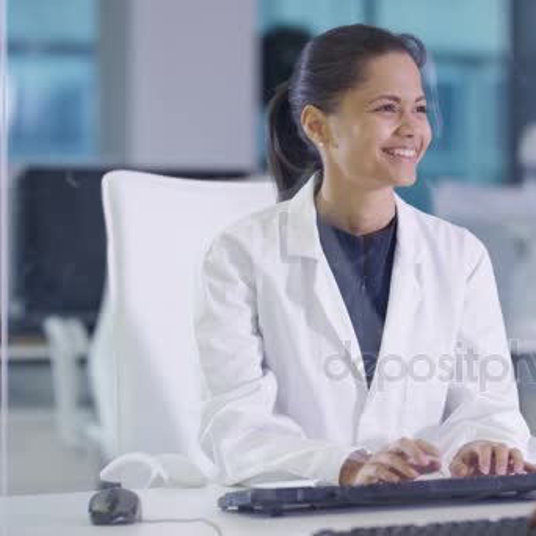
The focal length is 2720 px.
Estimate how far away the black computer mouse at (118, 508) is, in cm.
327.9
